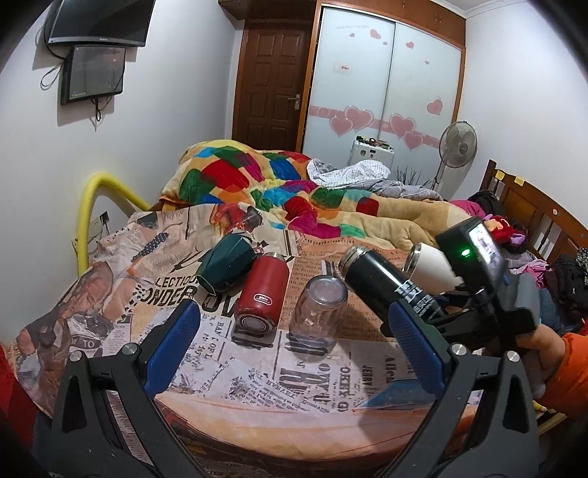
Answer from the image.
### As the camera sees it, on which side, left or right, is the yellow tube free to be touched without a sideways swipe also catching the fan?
left

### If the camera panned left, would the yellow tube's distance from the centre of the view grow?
no

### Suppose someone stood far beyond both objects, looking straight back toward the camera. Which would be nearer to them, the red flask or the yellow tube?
the yellow tube

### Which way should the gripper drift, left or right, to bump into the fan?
right

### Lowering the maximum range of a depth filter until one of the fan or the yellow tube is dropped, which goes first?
the fan

